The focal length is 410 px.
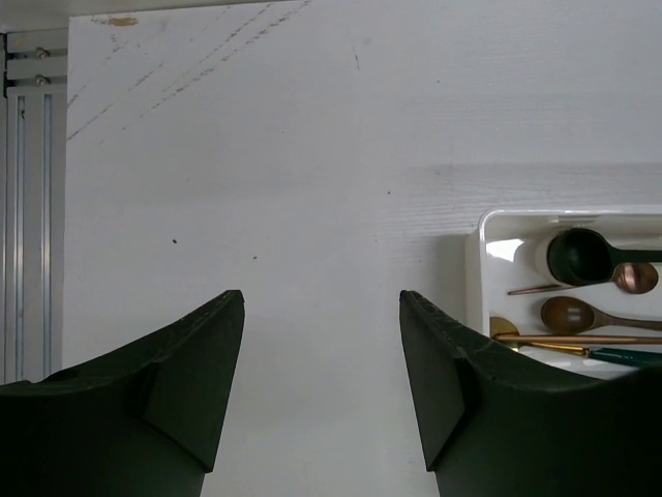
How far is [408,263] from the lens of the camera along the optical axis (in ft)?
1.221

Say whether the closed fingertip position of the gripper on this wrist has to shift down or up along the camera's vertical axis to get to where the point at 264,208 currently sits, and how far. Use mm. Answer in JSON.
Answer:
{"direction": "up", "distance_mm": 60}

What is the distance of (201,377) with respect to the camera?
0.338 feet

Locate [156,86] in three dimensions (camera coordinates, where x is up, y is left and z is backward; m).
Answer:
(0.167, 0.177, -0.399)

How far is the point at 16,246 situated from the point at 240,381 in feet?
0.919

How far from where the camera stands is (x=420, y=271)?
0.371m

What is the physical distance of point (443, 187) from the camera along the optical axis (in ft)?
1.228

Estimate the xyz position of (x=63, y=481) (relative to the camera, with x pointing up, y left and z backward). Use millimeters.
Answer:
(-32, 38, -57)

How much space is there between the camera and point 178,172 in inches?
15.46

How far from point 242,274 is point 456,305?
0.656ft

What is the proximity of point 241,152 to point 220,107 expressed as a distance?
0.167 ft

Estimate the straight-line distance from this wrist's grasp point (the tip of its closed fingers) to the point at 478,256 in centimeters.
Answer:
17.1

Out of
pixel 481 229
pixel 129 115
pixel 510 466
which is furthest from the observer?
pixel 129 115

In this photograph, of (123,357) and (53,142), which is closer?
(123,357)

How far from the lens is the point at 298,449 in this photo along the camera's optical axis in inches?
14.48

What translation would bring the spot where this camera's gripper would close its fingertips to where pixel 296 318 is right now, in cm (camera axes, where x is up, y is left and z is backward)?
(-4.3, 2.9, -22.6)

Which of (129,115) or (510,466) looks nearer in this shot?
(510,466)

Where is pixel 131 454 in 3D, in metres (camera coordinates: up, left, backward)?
(-0.034, 0.035, -0.069)

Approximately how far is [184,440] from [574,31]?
1.503 ft

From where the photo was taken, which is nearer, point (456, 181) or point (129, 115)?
point (456, 181)

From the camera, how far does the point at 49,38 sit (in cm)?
42.6

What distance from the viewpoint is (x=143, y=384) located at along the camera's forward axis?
0.239 feet

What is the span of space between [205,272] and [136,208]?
9.5 centimetres

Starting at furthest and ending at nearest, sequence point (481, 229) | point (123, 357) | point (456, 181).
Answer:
point (456, 181)
point (481, 229)
point (123, 357)

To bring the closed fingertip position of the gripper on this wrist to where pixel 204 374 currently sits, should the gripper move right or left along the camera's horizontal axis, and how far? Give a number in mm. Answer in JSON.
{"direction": "left", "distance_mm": 28}

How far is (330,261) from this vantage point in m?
0.377

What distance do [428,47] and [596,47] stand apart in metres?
0.154
